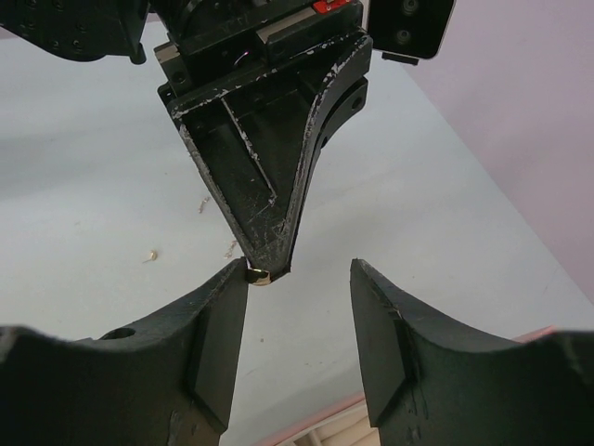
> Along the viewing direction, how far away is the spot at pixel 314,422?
The depth is 31.4 centimetres.
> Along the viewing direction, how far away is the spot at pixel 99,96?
The depth is 54.1 centimetres.
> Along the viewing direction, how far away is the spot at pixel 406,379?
The depth is 7.1 centimetres.
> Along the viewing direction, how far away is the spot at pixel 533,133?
The depth is 51.6 centimetres.
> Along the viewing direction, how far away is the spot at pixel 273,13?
The depth is 16.2 centimetres.
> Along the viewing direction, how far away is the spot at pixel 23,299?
The depth is 39.0 centimetres.
